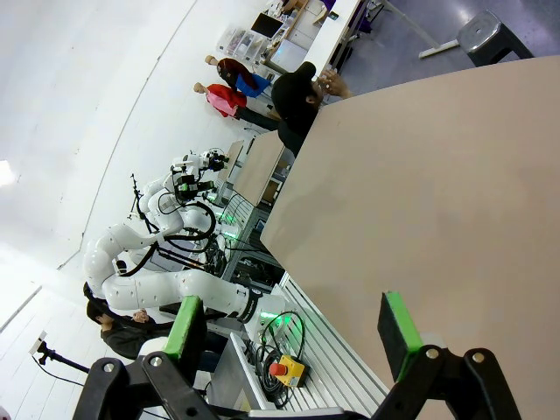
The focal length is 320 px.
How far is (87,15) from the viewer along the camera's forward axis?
351.0 cm

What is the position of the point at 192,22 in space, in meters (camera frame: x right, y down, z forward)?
(-1.400, -3.018, 4.247)

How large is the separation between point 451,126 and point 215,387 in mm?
1348

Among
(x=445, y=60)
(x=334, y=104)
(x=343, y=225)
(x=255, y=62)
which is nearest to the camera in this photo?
(x=343, y=225)

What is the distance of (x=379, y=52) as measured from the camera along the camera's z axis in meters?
3.03

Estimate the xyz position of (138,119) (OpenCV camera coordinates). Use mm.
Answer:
(-2159, -1428, 4330)

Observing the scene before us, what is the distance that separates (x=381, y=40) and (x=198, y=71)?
2.85 meters

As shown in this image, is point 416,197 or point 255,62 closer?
point 416,197

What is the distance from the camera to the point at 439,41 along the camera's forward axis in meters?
2.07

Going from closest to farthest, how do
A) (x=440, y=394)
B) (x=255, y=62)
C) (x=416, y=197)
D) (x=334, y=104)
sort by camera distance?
(x=440, y=394) < (x=416, y=197) < (x=334, y=104) < (x=255, y=62)

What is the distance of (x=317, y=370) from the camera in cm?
80.5

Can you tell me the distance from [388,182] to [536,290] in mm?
413

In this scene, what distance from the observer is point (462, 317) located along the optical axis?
0.37 metres

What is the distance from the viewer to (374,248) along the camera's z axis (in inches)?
24.20

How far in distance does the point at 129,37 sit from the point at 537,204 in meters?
5.19

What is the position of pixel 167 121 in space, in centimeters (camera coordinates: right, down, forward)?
(-175.9, -143.0, 454.7)

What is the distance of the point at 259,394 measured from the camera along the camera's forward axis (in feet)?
3.07

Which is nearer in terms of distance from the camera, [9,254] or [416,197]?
[416,197]

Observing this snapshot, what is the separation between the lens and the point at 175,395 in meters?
0.08

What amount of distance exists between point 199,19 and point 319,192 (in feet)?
15.44

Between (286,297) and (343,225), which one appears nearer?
(343,225)

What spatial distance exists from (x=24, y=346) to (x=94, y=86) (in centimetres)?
364.1

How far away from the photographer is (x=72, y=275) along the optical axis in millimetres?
3902
